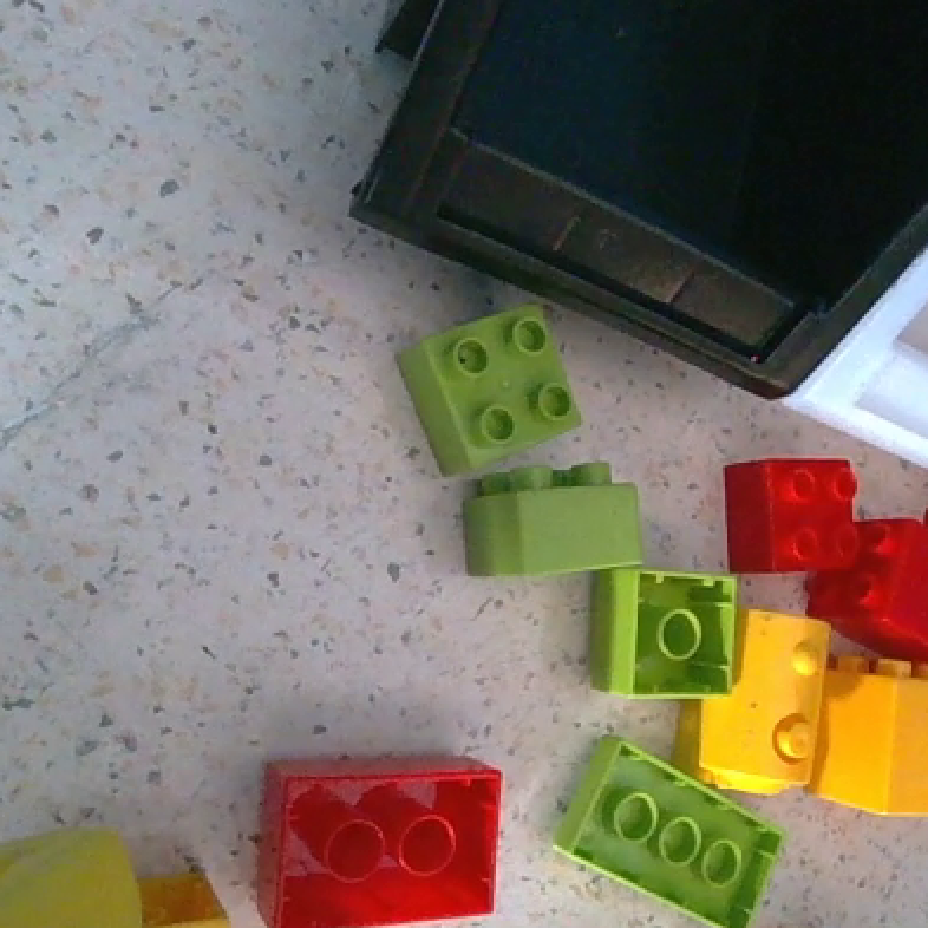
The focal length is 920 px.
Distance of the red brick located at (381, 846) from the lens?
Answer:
0.194m.
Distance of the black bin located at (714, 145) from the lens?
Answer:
0.263m.
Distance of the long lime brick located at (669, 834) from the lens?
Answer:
0.245m.
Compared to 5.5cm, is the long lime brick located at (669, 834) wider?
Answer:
No.
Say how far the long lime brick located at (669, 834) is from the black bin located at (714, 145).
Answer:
0.193m.
